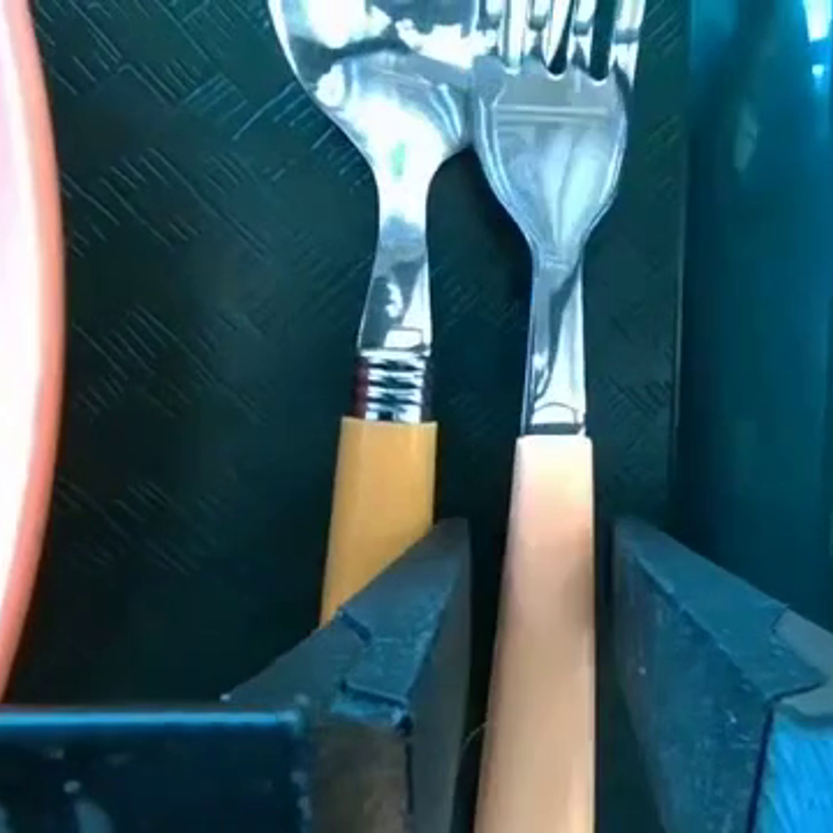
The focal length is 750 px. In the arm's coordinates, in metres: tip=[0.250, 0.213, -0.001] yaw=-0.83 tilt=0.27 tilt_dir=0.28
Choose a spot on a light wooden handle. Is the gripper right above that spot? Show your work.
Light wooden handle: at (547, 533)
Spot straight below the gripper: (547, 544)
Gap right in the image ≈ -0.002 m
Gap up in the image ≈ 0.004 m
Image right, in the arm's axes = (cos(yaw), sin(yaw)) = (cos(-0.83), sin(-0.83)) = (0.675, -0.738)
Image up, in the arm's axes = (-sin(yaw), cos(yaw)) = (0.738, 0.675)
Move = gap right * image right + gap up * image up = -0.002 * (0.675, -0.738) + 0.004 * (0.738, 0.675) = (0.002, 0.004) m
New position = tip + move = (0.250, 0.213) + (0.002, 0.004) = (0.252, 0.217) m
Distance to move = sqrt(0.002^2 + 0.004^2) = 0.004 m
Lined up (within 0.02 m)? 0.004 < 0.02, so yes
